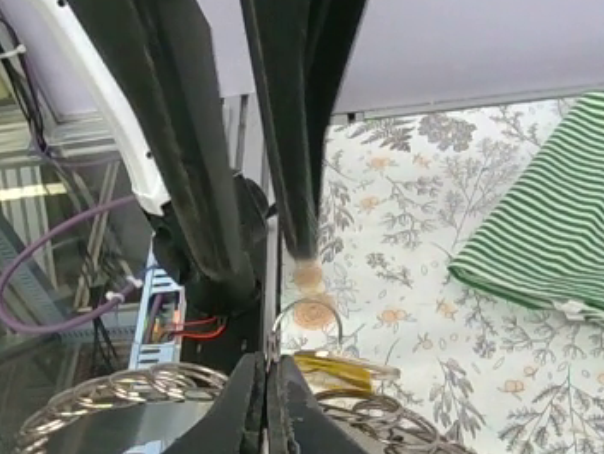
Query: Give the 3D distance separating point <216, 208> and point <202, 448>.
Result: 6.2 cm
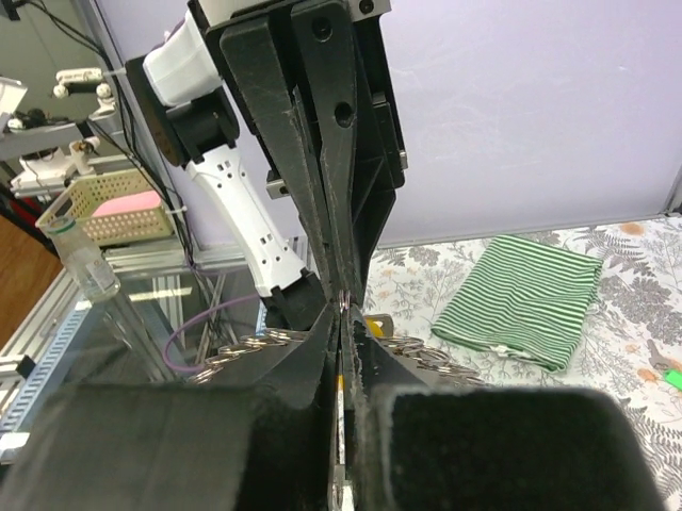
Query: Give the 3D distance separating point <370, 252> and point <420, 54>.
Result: 58.7 cm
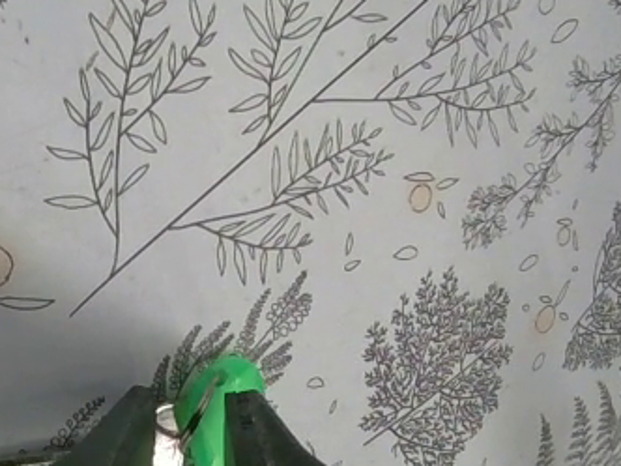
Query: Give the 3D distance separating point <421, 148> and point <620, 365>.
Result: 13.3 cm
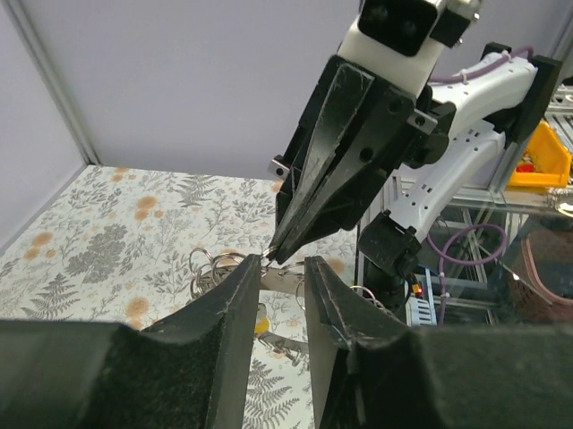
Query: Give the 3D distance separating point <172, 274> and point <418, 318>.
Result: 44.1 cm
